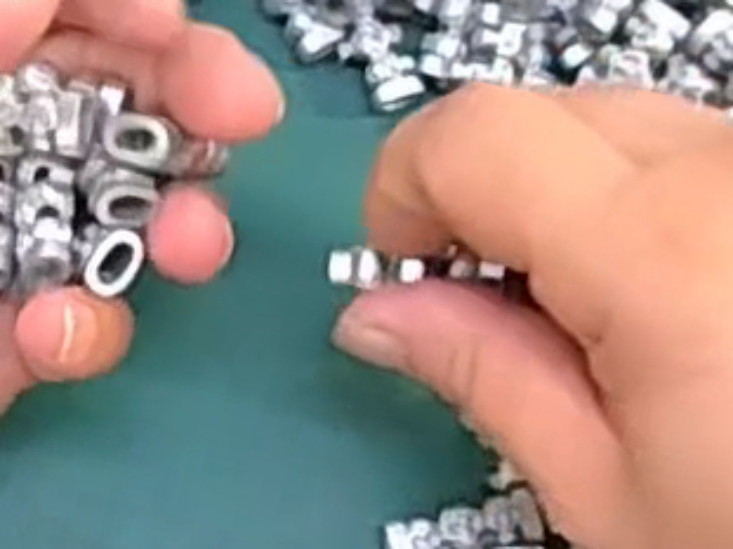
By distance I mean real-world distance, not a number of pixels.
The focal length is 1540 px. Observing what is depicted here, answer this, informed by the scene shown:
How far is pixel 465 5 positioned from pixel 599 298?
12.0 cm

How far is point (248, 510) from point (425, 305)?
68mm

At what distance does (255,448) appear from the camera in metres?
0.30

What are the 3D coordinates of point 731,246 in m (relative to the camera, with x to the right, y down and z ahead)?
(0.049, -0.004, 0.218)

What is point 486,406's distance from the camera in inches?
9.88

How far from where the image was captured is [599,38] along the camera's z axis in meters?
0.32

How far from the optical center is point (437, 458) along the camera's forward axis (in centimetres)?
30.7

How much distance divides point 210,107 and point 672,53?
0.12 metres

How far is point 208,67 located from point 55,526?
102 mm

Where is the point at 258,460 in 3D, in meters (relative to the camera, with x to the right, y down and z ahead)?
(-0.021, 0.037, 0.302)

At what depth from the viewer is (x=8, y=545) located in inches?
11.44

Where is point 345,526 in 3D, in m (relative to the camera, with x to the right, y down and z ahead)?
(-0.004, 0.049, 0.301)

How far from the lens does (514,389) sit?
9.78 inches

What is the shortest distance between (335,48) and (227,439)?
0.09 meters

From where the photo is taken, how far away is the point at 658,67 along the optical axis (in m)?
0.32

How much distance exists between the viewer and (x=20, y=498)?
293 mm

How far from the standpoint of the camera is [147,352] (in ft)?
1.01
